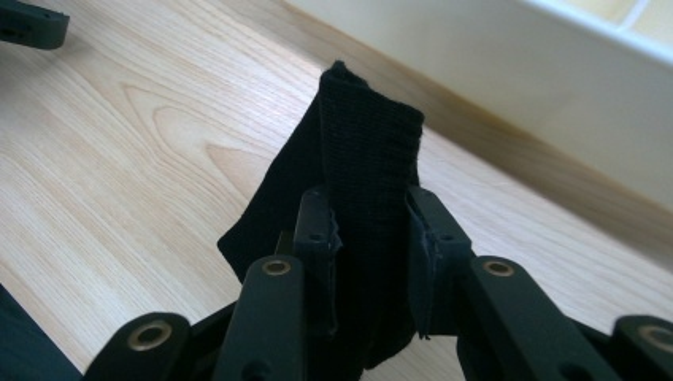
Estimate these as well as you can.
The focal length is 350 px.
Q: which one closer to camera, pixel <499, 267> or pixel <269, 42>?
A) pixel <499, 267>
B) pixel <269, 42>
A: A) pixel <499, 267>
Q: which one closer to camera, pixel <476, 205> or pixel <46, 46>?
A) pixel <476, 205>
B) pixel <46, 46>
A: A) pixel <476, 205>
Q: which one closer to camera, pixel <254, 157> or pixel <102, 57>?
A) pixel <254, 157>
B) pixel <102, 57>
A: A) pixel <254, 157>
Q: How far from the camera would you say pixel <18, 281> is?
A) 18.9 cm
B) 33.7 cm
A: A) 18.9 cm
